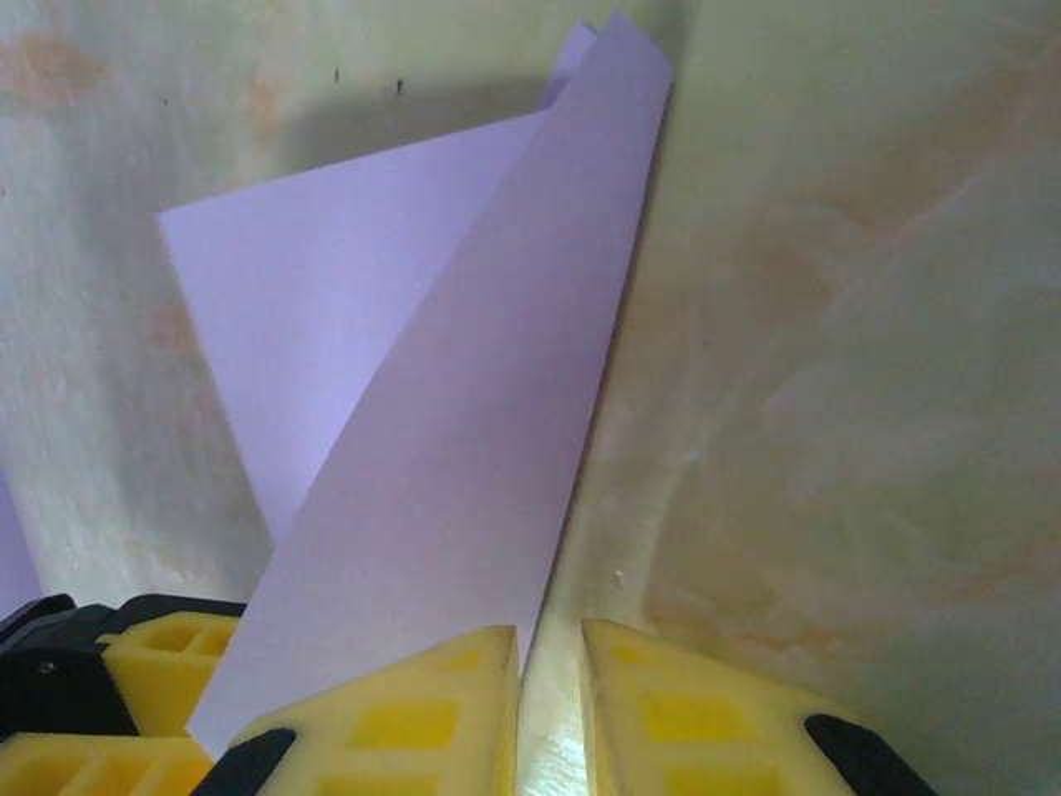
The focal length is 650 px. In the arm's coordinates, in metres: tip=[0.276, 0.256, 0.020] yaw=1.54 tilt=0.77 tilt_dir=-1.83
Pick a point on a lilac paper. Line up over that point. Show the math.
Lilac paper: at (421, 539)
Going straight down, the gripper lands at: (583, 626)
Error right in the picture ≈ -0.017 m
Error up in the picture ≈ 0.014 m
Picture right, in the arm's axes = (cos(yaw), sin(yaw)) = (cos(1.54), sin(1.54)) = (0.031, 1.000)
Picture up, in the arm's axes = (-sin(yaw), cos(yaw)) = (-1.000, 0.031)
Move = error right * picture right + error up * picture up = -0.017 * (0.031, 1.000) + 0.014 * (-1.000, 0.031) = (-0.015, -0.017) m
New position = tip + move = (0.276, 0.256) + (-0.015, -0.017) = (0.261, 0.239) m
Distance to move = sqrt((-0.015)^2 + (-0.017)^2) = 0.023 m
Lined up before moving (within 0.02 m)? 0.023 >= 0.02, so no
